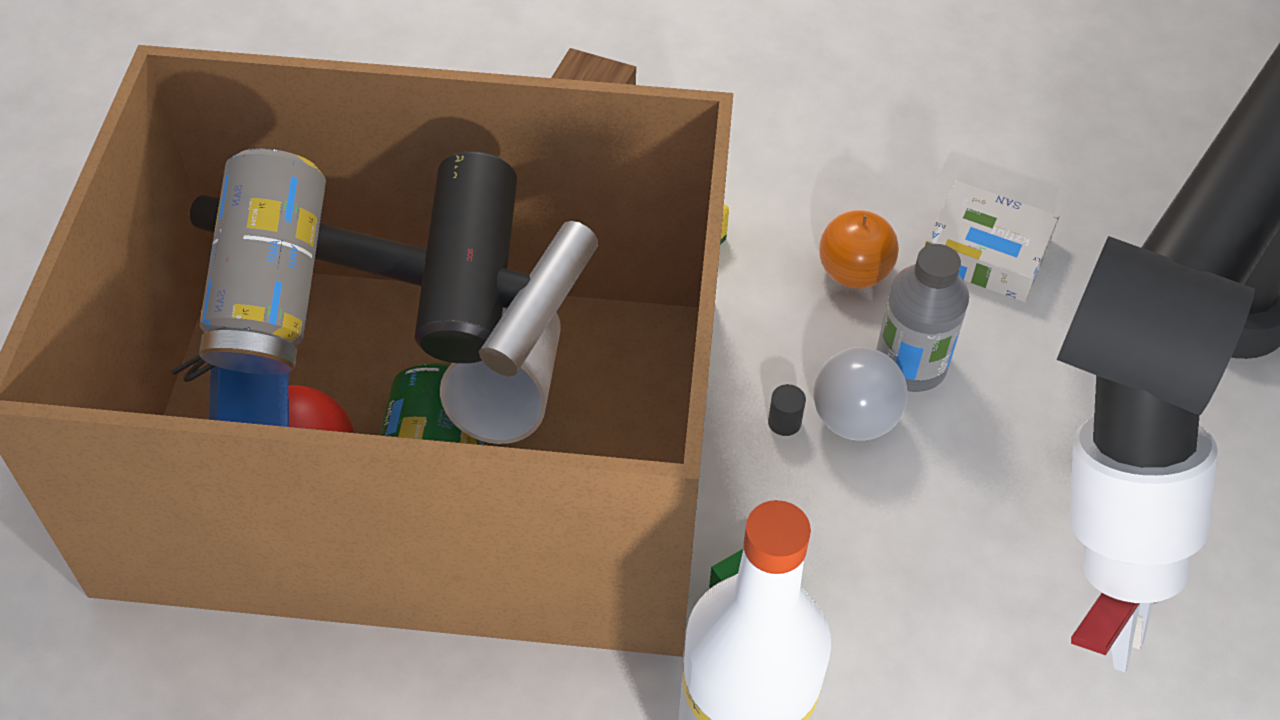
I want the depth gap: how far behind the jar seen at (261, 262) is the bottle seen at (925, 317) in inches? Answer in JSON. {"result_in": 5.5}
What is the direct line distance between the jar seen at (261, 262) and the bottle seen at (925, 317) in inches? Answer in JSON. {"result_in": 17.8}
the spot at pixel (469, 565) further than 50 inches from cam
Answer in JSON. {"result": false}
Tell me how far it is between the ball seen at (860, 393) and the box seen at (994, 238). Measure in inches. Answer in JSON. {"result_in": 8.4}
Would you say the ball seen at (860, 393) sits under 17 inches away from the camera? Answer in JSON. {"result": false}
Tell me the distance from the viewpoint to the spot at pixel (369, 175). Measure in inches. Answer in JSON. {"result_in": 41.6}
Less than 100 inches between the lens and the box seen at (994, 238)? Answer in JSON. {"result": true}
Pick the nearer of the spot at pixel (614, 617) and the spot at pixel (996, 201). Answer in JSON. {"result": "spot at pixel (614, 617)"}
